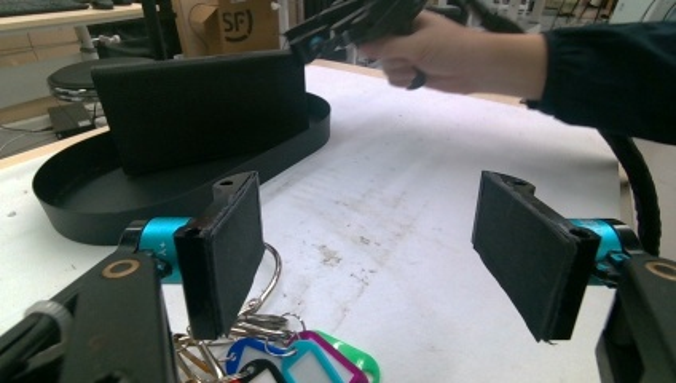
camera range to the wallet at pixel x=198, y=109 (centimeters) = 33
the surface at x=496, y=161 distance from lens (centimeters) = 36
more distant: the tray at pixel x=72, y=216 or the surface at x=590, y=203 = surface at x=590, y=203
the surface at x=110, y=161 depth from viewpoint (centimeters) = 34
